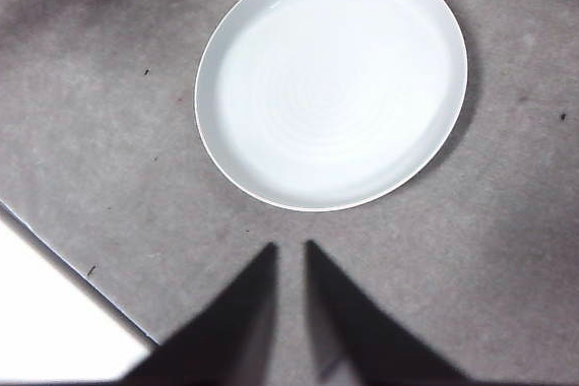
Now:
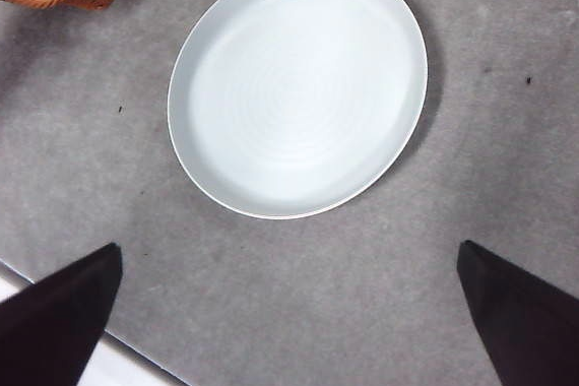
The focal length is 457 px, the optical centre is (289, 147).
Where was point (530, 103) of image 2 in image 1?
[561, 139]
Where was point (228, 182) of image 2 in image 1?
[244, 163]
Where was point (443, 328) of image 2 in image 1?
[436, 345]
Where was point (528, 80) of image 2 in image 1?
[562, 116]
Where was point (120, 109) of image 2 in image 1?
[146, 72]
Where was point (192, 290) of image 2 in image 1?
[190, 263]
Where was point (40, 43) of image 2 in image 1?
out of view
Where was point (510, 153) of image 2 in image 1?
[532, 185]
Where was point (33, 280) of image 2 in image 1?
[31, 227]
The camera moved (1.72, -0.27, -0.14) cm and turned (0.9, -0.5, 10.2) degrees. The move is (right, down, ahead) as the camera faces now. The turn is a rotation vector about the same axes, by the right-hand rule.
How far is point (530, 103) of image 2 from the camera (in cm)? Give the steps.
Match in image 1: (561, 139)
Lens distortion: small
Without the rotation = (561, 139) rotated by (-0.9, 0.5, -10.2) degrees = (561, 98)
Shift in x = 561 - 530 = 31 px
Pixels from centre = 561 - 289 = 272 px
Depth = (focal length × move right - pixels from centre × move ahead) / shift = (457 × 1.72 - 272 × (-0.14)) / 31 = (786.04 - (-38.08)) / 31 = 824.12 / 31 = 26.6 cm
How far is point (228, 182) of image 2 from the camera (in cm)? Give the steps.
Match in image 1: (244, 163)
Lens distortion: small
Without the rotation = (244, 163) rotated by (-0.9, 0.5, -10.2) degrees = (252, 178)
Shift in x = 252 - 228 = 24 px
Pixels from centre = 252 - 289 = -37 px
Depth = (focal length × move right - pixels from centre × move ahead) / shift = (457 × 1.72 - (-37) × (-0.14)) / 24 = (786.04 - 5.18) / 24 = 780.86 / 24 = 32.5 cm
